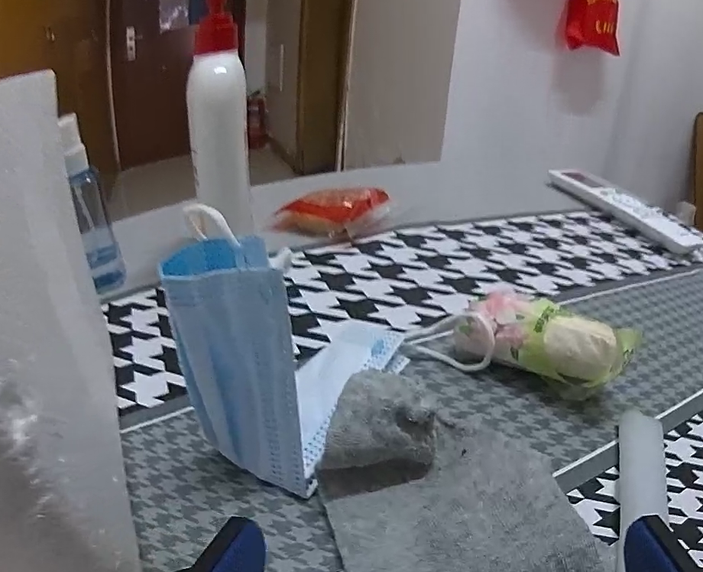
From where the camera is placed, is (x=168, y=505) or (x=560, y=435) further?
(x=560, y=435)

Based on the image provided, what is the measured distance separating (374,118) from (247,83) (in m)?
2.113

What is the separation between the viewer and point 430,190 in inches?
17.93

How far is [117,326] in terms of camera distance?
10.78 inches

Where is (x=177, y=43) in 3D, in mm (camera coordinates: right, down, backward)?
(-1370, -1873, -3063)

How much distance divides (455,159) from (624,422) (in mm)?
1325

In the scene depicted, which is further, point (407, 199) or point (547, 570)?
point (407, 199)

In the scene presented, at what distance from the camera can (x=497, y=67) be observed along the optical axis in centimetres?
128.5

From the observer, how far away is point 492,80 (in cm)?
130.6

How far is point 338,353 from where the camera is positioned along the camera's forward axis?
21.4cm

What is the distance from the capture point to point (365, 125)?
1866 millimetres

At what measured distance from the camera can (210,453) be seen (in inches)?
7.41

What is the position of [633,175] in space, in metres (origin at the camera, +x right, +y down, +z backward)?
(1.148, -0.528, -1.710)

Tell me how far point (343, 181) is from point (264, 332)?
35.3 cm

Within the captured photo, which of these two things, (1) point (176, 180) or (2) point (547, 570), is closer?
(2) point (547, 570)

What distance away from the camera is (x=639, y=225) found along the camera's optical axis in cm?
39.2

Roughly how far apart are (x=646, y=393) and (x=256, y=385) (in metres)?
0.198
